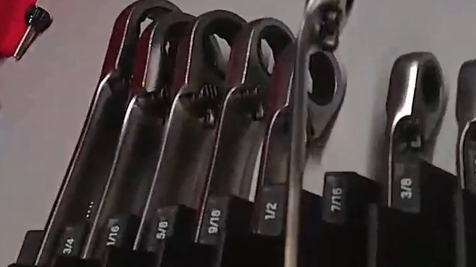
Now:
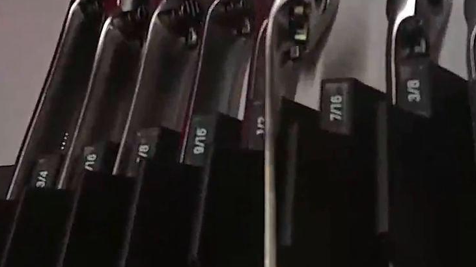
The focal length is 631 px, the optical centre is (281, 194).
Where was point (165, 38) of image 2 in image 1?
[185, 118]
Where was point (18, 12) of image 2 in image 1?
[48, 79]
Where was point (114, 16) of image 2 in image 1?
[139, 96]
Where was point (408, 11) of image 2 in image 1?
[406, 110]
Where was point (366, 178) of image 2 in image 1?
out of view
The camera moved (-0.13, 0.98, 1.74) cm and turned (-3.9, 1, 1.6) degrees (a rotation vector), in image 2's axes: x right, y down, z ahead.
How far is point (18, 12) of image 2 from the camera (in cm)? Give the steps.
Match in image 1: (48, 79)
Lens distortion: too large to triangulate
Depth ≈ 29.3 cm
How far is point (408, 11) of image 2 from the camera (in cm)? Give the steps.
Match in image 1: (406, 110)
Lens distortion: small
With the camera's turn undone = (406, 110) rotated by (3.9, -1, -1.6) degrees = (393, 63)
Disparity in y = 63 - 11 = 52 px
Pixels from centre = 63 - 194 = -131 px
Depth = (focal length · move down - pixels from centre · move ahead) / disparity = (631 · 0.98 - (-131) · 1.74) / 52 = (618.38 - (-227.94)) / 52 = 846.32 / 52 = 16.3 cm
